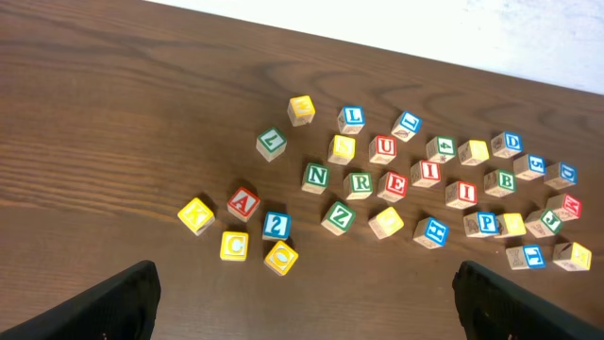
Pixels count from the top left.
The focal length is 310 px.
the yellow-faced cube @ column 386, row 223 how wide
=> ~39 mm.
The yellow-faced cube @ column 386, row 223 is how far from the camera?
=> ~401 mm.
